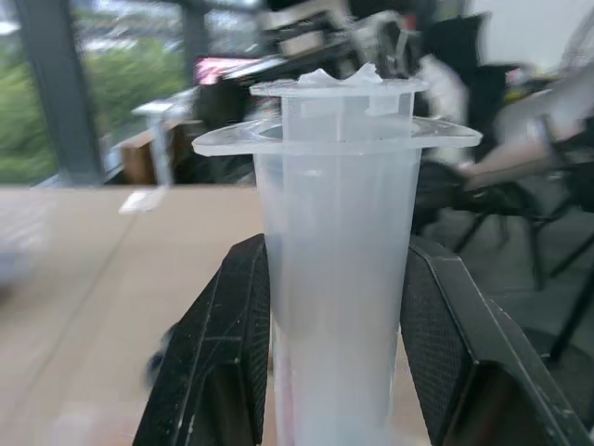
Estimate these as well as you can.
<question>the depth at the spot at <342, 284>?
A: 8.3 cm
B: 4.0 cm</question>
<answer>A</answer>
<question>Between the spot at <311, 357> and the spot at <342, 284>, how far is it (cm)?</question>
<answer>2.3 cm</answer>
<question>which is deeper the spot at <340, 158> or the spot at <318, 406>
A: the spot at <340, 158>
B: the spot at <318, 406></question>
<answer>B</answer>
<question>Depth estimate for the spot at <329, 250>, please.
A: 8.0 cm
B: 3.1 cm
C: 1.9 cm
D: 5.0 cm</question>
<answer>A</answer>
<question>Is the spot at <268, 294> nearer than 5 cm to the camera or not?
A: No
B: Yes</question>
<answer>A</answer>
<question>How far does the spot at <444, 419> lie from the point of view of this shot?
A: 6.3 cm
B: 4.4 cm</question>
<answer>A</answer>
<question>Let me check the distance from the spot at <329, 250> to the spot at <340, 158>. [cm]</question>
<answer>2.0 cm</answer>
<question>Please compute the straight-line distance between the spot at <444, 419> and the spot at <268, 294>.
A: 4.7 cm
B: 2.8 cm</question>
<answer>A</answer>
